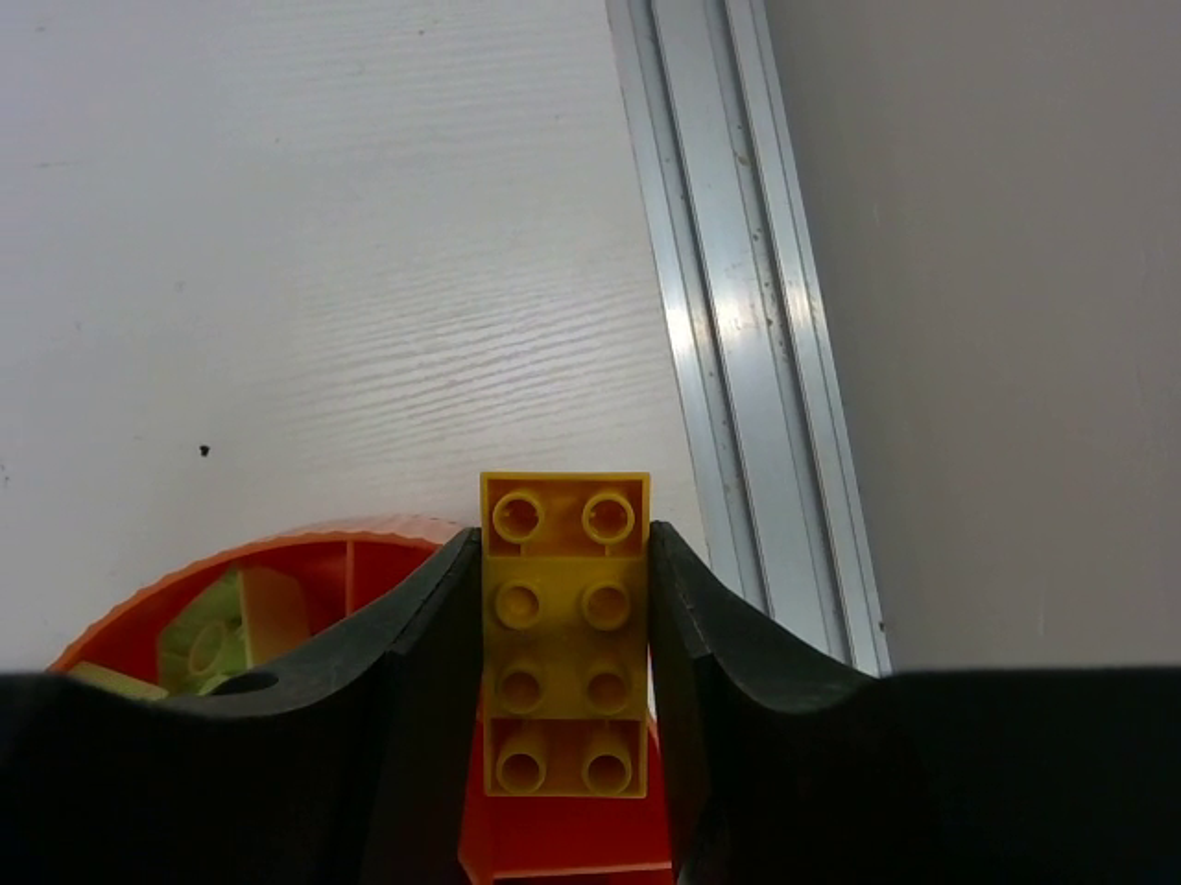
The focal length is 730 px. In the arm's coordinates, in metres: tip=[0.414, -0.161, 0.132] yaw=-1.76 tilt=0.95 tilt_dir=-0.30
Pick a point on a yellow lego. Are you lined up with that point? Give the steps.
Yellow lego: at (563, 637)
Going straight down, the gripper lands at: (568, 541)
Offset right in the picture: about -0.002 m
Offset up in the picture: about -0.017 m
Picture right, in the arm's axes = (cos(yaw), sin(yaw)) = (cos(-1.76), sin(-1.76)) = (-0.188, -0.982)
Picture up, in the arm's axes = (-sin(yaw), cos(yaw)) = (0.982, -0.188)
Move = offset right * picture right + offset up * picture up = -0.002 * (-0.188, -0.982) + (-0.017) * (0.982, -0.188) = (-0.016, 0.005) m
Goal = tip + move = (0.414, -0.161) + (-0.016, 0.005) = (0.398, -0.156) m
Length of the move = sqrt((-0.016)^2 + 0.005^2) = 0.017 m
Lined up (within 0.02 m)? 0.017 < 0.02, so yes
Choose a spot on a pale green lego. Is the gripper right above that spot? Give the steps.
Pale green lego: at (213, 646)
Going straight down, the gripper lands at: (568, 541)
Offset right in the picture: about -0.075 m
Offset up in the picture: about -0.022 m
Picture right, in the arm's axes = (cos(yaw), sin(yaw)) = (cos(-1.76), sin(-1.76)) = (-0.188, -0.982)
Picture up, in the arm's axes = (-sin(yaw), cos(yaw)) = (0.982, -0.188)
Move = offset right * picture right + offset up * picture up = -0.075 * (-0.188, -0.982) + (-0.022) * (0.982, -0.188) = (-0.008, 0.078) m
Goal = tip + move = (0.414, -0.161) + (-0.008, 0.078) = (0.406, -0.083) m
Length of the move = sqrt((-0.008)^2 + 0.078^2) = 0.078 m
Lined up (within 0.02 m)? 0.078 >= 0.02, so no
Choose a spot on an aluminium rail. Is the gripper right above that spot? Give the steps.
Aluminium rail: at (739, 332)
Going straight down, the gripper lands at: (568, 541)
Offset right in the picture: about 0.077 m
Offset up in the picture: about 0.070 m
Picture right, in the arm's axes = (cos(yaw), sin(yaw)) = (cos(-1.76), sin(-1.76)) = (-0.188, -0.982)
Picture up, in the arm's axes = (-sin(yaw), cos(yaw)) = (0.982, -0.188)
Move = offset right * picture right + offset up * picture up = 0.077 * (-0.188, -0.982) + 0.070 * (0.982, -0.188) = (0.054, -0.089) m
Goal = tip + move = (0.414, -0.161) + (0.054, -0.089) = (0.468, -0.250) m
Length of the move = sqrt(0.054^2 + (-0.089)^2) = 0.104 m
Lined up (within 0.02 m)? 0.104 >= 0.02, so no
